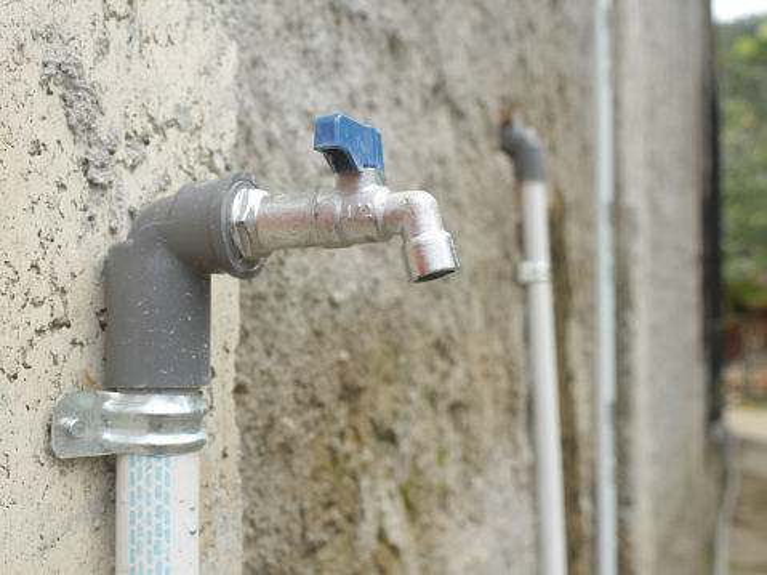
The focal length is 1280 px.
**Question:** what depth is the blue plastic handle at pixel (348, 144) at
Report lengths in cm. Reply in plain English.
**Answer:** The z-distance from the camera to the blue plastic handle at pixel (348, 144) is 36.7 centimeters.

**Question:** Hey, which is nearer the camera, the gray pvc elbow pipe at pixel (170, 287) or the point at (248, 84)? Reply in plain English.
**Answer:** For the gray pvc elbow pipe at pixel (170, 287) versus the point at (248, 84), closer to the camera is the gray pvc elbow pipe at pixel (170, 287).

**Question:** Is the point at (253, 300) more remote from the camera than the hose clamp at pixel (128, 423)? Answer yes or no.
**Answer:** yes

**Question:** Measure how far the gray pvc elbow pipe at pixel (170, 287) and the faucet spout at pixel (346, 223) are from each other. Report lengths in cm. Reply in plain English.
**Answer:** Going straight from the gray pvc elbow pipe at pixel (170, 287) to the faucet spout at pixel (346, 223) covers 5.6 centimeters.

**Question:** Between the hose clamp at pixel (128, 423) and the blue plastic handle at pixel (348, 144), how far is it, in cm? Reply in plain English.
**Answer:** Straight-line distance, the blue plastic handle at pixel (348, 144) to the hose clamp at pixel (128, 423): 10.4 centimeters.

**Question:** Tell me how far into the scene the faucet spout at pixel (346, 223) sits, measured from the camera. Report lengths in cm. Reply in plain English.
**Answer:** The distance between the lens and the faucet spout at pixel (346, 223) is 38.1 centimeters.

